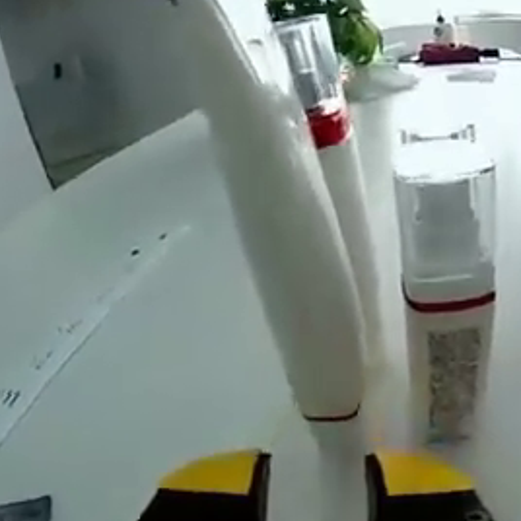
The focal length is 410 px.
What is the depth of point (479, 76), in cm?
86.8
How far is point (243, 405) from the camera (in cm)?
20.6
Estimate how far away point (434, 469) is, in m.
0.091
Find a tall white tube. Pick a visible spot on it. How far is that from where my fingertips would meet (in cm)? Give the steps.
Where the fingertips would meet: at (294, 430), depth ≈ 12.4 cm
Tall white tube: at (242, 76), depth ≈ 8.7 cm
Forward = object depth − fingertip depth = 8.7 − 12.4 = -3.7 cm
Right of the fingertips ≈ -1.1 cm
Down from the fingertips ≈ -9.5 cm
Straight-line distance = √(forward² + right² + down²) = √((-3.7)² + (-1.1)² + (-9.5)²) = 10.3 cm
